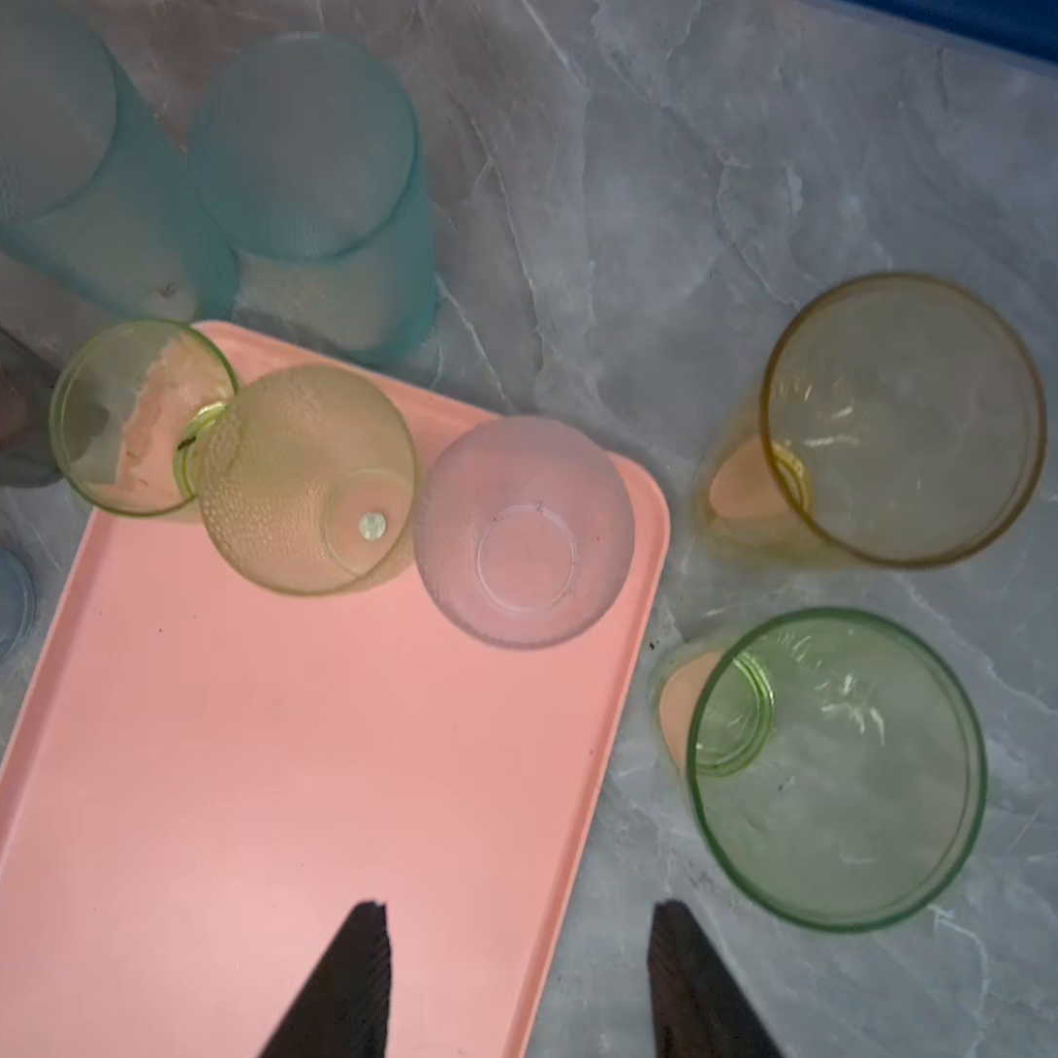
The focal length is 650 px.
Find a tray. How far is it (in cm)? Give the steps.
Position in the image: (271, 757)
Edge pixels: (14, 732), (569, 893)
Span in pixels = √((569 − 14)² + (893 − 732)²) = 578 px
Physical span ≈ 27.4 cm
Depth = focal length × physical span / span in pixels = 650 × 27.4 / 578 = 30.8 cm
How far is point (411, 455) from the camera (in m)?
0.229
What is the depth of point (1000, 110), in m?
0.348
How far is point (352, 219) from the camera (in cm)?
22.3
